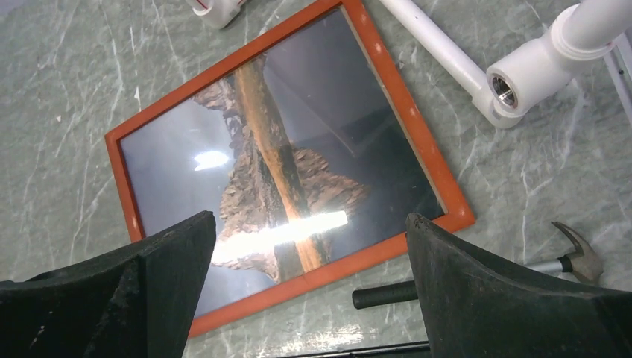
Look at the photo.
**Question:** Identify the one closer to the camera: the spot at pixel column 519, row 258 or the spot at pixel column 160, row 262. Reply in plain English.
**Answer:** The spot at pixel column 160, row 262 is the nearer one.

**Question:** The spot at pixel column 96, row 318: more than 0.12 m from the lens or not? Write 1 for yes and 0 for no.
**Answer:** 0

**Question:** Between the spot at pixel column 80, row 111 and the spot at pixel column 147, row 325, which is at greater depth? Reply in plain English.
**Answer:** The spot at pixel column 80, row 111 is more distant.

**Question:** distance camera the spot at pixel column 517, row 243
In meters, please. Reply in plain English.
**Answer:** About 0.337 m.

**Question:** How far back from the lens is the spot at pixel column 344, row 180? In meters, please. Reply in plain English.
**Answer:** Looks like 0.391 m.

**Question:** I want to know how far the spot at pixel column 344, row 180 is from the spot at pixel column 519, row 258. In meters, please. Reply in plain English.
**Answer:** Looks like 0.204 m.

